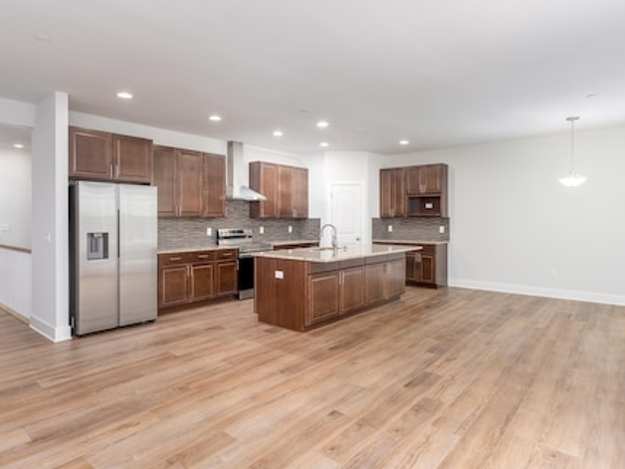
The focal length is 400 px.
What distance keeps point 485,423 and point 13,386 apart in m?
3.51

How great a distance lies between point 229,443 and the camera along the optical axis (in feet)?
7.85

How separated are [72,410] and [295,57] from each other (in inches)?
124

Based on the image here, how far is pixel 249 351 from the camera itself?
399 centimetres

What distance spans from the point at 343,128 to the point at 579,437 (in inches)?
186

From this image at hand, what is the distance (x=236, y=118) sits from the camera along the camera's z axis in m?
5.33

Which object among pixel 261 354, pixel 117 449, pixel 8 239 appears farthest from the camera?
pixel 8 239

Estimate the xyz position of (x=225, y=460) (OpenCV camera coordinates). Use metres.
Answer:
(-0.48, 1.24, 2.22)

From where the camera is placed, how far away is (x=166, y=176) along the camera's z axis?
590cm

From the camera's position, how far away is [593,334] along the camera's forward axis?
4.63m

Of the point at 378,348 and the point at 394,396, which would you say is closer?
the point at 394,396

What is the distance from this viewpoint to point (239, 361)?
3702 millimetres

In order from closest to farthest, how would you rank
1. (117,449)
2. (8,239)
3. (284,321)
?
(117,449) → (284,321) → (8,239)

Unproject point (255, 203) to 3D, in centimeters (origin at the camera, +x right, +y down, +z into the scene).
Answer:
(-107, -60, 747)

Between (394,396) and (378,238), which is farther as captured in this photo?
(378,238)

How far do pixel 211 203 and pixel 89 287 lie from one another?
7.94 ft

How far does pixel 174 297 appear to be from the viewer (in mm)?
5610

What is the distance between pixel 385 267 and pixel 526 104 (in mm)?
2824

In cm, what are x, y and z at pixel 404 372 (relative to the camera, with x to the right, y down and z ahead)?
(79, 118, 348)

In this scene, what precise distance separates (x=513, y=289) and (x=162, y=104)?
6.36 meters

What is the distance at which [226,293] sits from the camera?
20.7 feet

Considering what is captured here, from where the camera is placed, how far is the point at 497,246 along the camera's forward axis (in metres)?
7.20

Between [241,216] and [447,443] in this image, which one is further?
[241,216]
